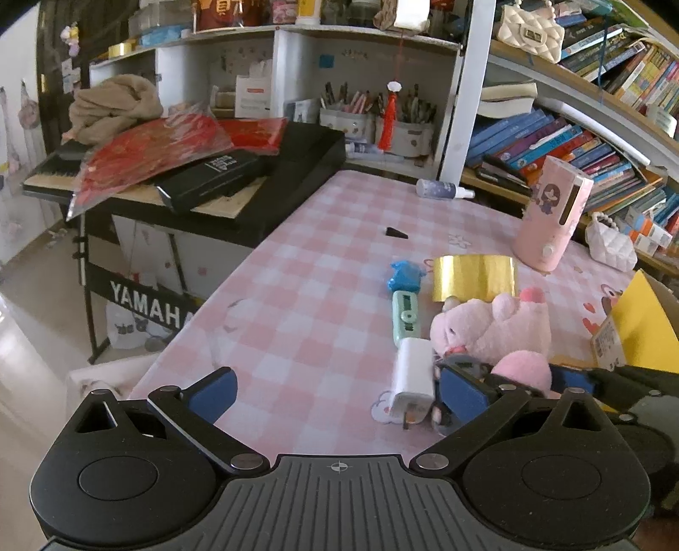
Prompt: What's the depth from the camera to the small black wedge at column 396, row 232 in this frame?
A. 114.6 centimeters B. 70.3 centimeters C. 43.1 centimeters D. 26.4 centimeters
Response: C. 43.1 centimeters

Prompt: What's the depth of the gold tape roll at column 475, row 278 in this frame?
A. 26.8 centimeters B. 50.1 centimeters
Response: A. 26.8 centimeters

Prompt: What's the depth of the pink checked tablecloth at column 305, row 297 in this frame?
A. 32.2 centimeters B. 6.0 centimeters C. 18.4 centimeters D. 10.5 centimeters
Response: A. 32.2 centimeters

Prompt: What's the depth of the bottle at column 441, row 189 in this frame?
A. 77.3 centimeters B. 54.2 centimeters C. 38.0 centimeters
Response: B. 54.2 centimeters

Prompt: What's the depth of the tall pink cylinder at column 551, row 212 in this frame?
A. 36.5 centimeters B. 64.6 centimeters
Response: A. 36.5 centimeters

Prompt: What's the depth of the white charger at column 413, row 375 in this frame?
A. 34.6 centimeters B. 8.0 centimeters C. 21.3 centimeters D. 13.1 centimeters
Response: C. 21.3 centimeters

